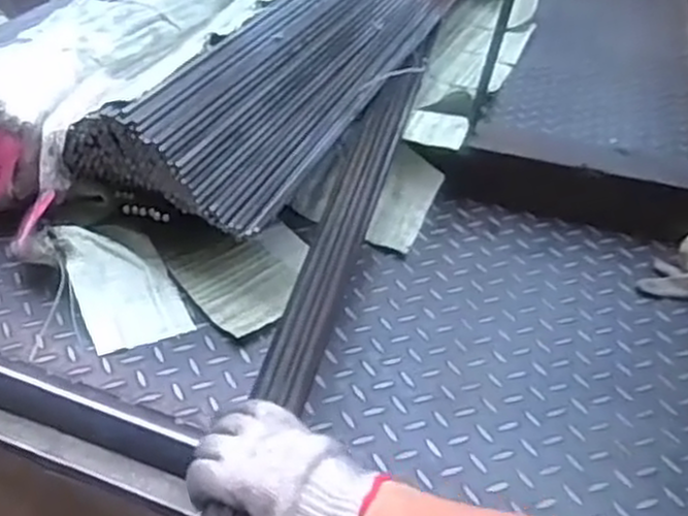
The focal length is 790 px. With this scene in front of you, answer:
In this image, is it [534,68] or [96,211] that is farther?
[534,68]

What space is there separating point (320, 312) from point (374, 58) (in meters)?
0.642

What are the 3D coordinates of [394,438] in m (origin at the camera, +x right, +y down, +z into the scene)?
(0.046, 0.187, 0.845)

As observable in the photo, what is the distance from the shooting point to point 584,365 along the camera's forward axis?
0.994 metres

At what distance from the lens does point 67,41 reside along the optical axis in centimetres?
103.9

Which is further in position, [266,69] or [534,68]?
[534,68]

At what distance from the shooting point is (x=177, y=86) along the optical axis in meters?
0.969

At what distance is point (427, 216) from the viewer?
3.896ft

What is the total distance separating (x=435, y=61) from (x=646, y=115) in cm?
39.9

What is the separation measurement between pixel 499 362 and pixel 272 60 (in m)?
0.529

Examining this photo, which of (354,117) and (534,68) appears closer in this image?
(354,117)

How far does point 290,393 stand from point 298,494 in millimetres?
138

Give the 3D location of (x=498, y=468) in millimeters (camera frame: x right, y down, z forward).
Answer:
(149, 213, 843)

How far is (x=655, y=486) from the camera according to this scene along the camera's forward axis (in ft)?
2.825

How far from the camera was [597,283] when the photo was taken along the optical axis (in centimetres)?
113.8

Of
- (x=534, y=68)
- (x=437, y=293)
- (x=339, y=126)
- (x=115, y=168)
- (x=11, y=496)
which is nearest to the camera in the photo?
(x=11, y=496)

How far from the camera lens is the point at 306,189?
1190mm

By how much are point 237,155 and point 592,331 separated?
493 mm

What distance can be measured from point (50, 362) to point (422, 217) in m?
0.579

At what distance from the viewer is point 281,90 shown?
113.2cm

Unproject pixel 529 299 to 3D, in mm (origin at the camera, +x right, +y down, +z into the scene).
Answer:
(230, 53, 1084)

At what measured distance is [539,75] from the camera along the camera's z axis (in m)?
1.619

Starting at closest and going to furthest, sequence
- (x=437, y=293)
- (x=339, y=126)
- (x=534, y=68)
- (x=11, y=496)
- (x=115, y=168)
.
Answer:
1. (x=11, y=496)
2. (x=115, y=168)
3. (x=437, y=293)
4. (x=339, y=126)
5. (x=534, y=68)
